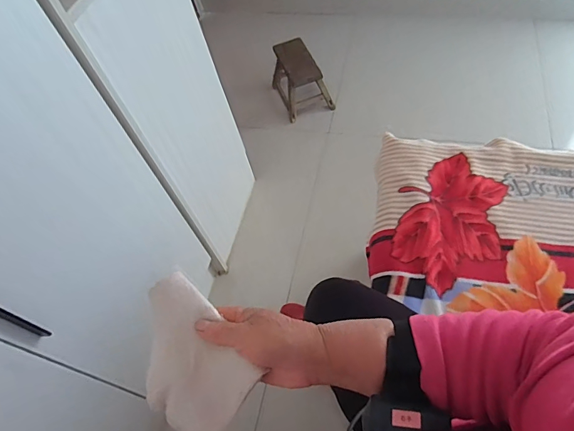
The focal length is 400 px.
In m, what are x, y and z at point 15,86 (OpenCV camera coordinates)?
(-0.350, -0.167, 0.582)

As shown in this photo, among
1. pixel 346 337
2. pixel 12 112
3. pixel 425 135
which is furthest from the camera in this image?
pixel 425 135

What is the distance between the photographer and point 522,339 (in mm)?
304

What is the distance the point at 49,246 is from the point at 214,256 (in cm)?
57.4

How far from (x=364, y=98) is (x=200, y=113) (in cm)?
88.5

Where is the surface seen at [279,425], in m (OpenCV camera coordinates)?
(-0.017, 0.555, 1.046)

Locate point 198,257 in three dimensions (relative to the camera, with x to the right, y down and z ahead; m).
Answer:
(-0.232, 0.115, 1.112)

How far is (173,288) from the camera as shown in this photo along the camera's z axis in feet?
1.373

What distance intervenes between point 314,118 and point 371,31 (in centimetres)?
76.5

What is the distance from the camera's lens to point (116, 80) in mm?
745

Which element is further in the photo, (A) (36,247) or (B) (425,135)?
(B) (425,135)

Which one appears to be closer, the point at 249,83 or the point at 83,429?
the point at 83,429

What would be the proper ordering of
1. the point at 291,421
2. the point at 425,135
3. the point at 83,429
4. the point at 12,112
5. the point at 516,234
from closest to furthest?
the point at 12,112
the point at 516,234
the point at 83,429
the point at 291,421
the point at 425,135

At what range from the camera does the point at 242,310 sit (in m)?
0.407

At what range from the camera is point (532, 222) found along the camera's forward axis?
2.371ft

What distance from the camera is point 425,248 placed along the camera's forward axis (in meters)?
0.720

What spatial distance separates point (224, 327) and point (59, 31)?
0.512 m

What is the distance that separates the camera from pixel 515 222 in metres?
0.724

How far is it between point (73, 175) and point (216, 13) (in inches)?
72.37

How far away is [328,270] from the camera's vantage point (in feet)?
3.962

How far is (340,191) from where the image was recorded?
1403 mm

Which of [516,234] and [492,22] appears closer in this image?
[516,234]

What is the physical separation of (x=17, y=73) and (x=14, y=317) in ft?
1.059
